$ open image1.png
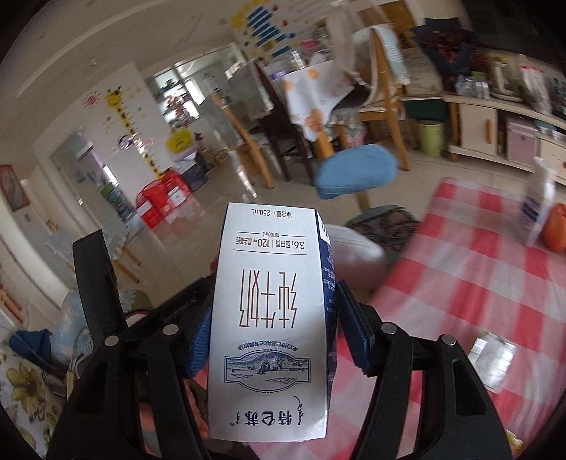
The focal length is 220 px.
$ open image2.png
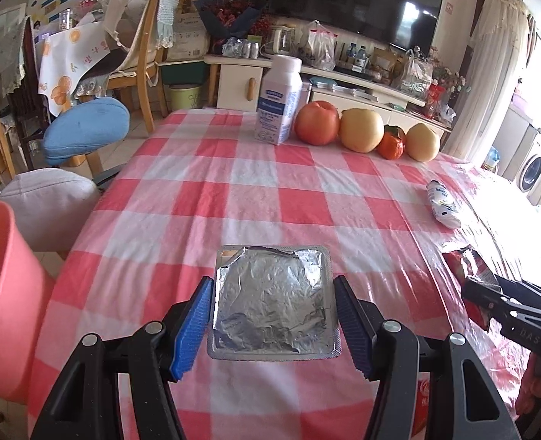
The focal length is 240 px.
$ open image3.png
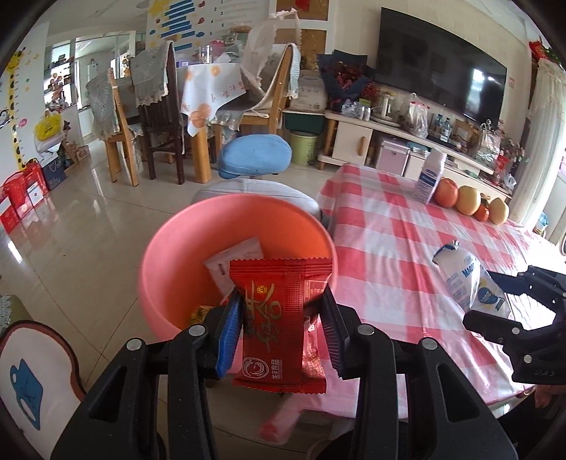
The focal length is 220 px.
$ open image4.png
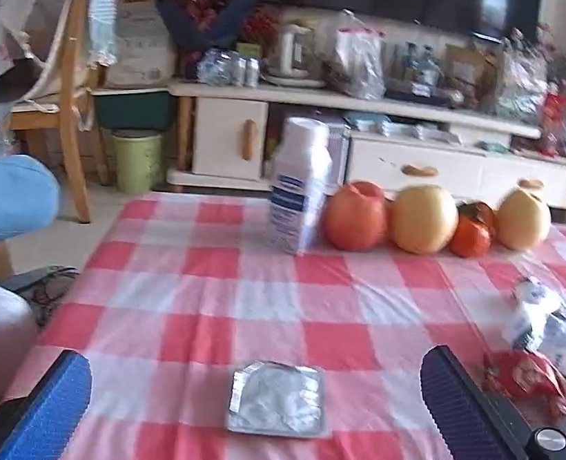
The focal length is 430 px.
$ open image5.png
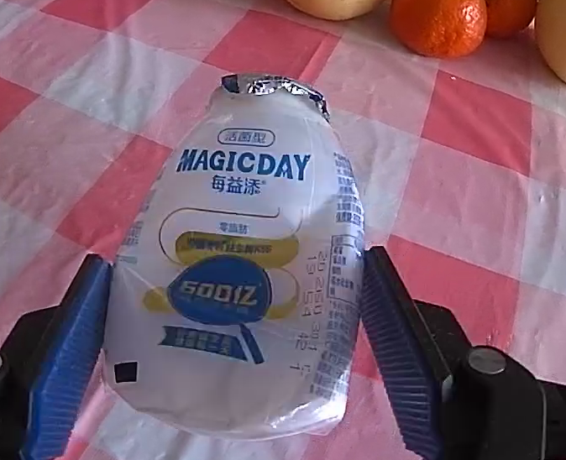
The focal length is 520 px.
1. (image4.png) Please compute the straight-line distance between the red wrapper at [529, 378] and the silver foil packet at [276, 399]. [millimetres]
191 millimeters.
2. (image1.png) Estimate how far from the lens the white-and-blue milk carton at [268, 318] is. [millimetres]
93 millimeters.
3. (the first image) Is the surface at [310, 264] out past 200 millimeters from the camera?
Nope.
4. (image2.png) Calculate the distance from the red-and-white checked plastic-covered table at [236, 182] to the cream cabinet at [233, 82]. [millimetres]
1188 millimeters.
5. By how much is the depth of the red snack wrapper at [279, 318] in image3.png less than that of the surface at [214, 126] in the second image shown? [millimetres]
279 millimeters.
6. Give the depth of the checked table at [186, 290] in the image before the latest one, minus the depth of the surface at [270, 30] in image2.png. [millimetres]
-725 millimeters.
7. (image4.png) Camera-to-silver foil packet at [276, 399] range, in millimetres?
257 millimeters.
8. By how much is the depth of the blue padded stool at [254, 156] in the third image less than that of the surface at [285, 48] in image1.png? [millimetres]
957 millimeters.
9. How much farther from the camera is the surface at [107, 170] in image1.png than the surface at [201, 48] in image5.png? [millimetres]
2103 millimeters.
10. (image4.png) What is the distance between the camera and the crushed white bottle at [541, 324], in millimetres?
325 millimeters.
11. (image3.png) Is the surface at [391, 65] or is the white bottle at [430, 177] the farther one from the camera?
The surface at [391, 65].
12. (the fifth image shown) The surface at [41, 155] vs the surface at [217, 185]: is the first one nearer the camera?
Nope.
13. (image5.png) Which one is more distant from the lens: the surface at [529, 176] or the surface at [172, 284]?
The surface at [529, 176].
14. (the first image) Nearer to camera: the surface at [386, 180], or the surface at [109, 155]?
The surface at [386, 180].
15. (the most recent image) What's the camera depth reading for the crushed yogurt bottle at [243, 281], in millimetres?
110 millimeters.
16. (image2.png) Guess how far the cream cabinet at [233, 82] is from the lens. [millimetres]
1178 millimeters.
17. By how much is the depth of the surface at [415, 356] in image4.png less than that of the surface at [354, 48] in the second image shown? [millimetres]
885 millimeters.
